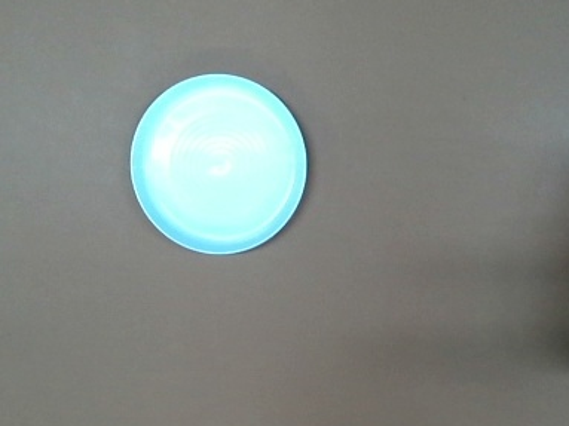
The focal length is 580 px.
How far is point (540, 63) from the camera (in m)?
0.586
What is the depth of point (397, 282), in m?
0.628
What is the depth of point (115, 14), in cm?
59.5
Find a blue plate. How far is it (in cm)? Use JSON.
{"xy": [219, 153], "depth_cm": 60.5}
